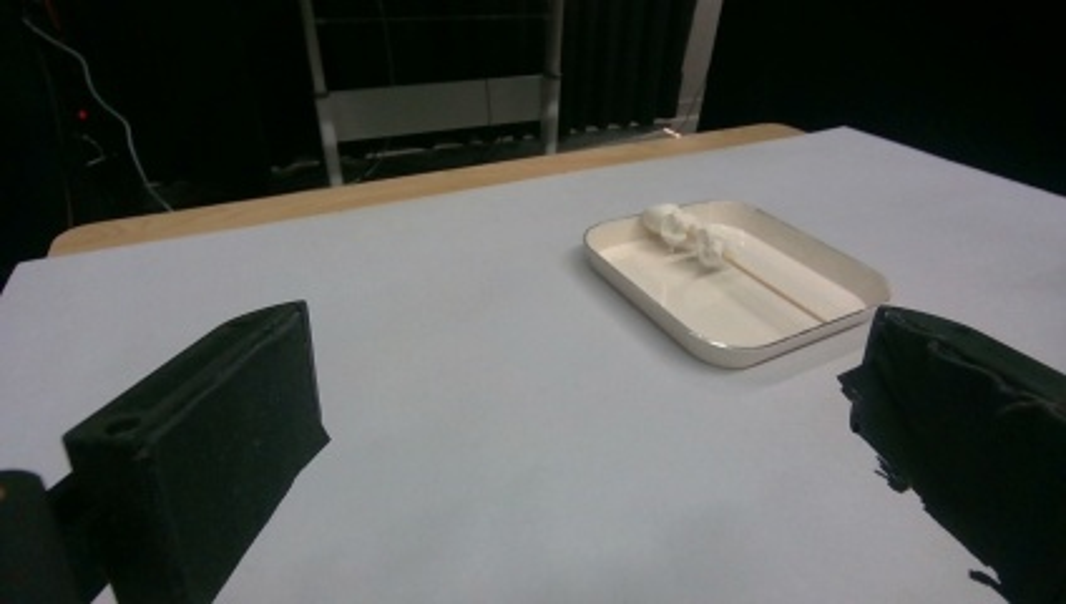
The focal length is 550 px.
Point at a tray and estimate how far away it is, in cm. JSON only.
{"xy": [793, 293], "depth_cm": 34.4}
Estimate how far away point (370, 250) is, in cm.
37.6
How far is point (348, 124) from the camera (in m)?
1.70
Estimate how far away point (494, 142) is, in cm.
223.9
